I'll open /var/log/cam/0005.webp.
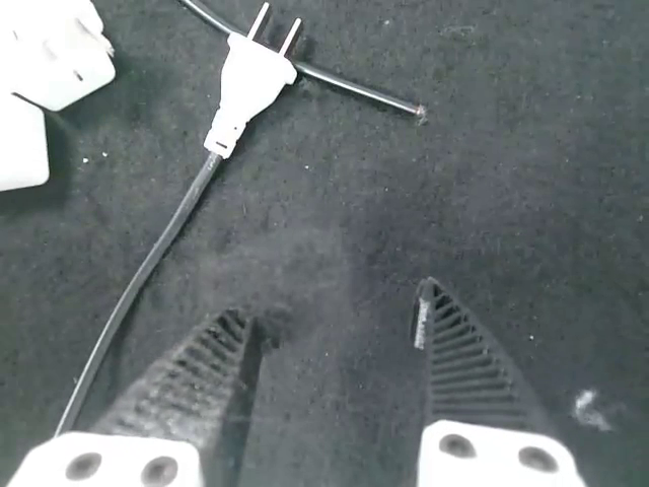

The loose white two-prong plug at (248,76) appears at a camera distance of 158 mm.
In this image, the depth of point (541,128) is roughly 154 mm.
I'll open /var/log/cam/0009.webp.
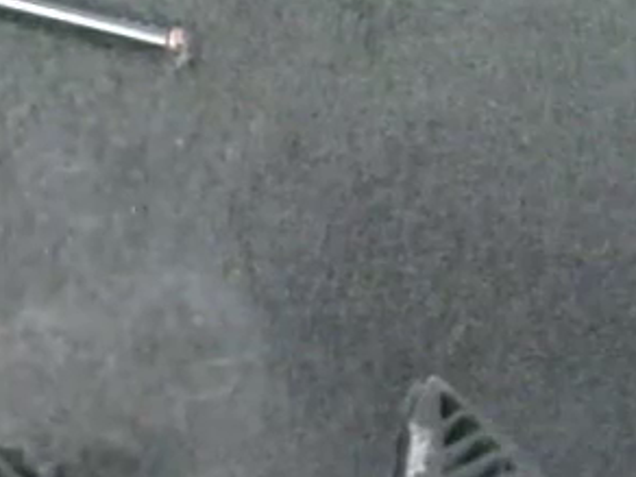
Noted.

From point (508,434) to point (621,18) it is 67 mm.
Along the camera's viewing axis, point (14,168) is 161 mm out.
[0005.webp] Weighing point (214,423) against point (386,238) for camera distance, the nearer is point (214,423).
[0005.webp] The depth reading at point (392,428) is 155 mm.
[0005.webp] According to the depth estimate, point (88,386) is 169 mm from the camera.
